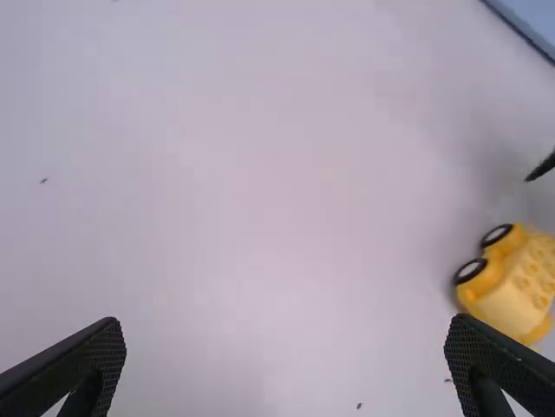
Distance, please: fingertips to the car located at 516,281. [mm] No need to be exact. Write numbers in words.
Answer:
Two hundred one millimetres.
